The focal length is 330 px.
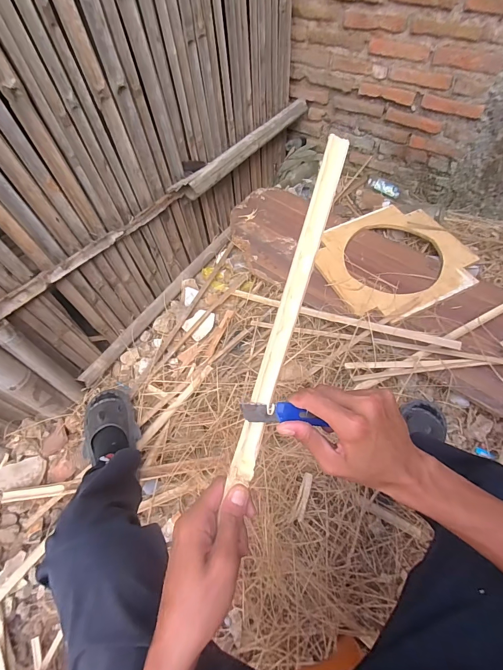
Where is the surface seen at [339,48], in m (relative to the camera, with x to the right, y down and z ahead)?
(0.320, -1.043, 1.203)

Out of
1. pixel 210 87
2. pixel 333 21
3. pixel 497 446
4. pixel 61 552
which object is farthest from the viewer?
pixel 333 21

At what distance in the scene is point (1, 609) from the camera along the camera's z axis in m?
0.724

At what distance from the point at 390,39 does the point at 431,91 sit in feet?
0.719

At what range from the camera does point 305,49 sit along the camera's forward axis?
50.23 inches

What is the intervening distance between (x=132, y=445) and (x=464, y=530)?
2.534ft

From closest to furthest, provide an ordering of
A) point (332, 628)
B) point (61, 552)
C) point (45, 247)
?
point (61, 552)
point (332, 628)
point (45, 247)

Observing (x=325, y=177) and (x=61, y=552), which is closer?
(x=325, y=177)

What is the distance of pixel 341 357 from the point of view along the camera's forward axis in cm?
98.2

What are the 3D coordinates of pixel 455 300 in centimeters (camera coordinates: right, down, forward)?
(64.4, -10.9, 104.4)

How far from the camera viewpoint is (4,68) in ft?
1.946

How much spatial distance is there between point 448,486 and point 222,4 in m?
1.212

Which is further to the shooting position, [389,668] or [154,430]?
[154,430]

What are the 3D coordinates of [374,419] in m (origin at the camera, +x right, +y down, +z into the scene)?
(0.112, 0.077, 0.301)

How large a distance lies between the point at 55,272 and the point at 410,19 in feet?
4.327

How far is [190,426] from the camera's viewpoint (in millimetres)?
910

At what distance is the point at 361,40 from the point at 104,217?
1.085 metres

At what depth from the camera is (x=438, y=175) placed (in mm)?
1291

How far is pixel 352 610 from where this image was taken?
2.314 ft

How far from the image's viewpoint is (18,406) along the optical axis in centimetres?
92.3

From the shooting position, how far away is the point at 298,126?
148.7 cm

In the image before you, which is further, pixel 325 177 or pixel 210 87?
pixel 210 87

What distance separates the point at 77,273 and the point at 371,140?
48.75 inches
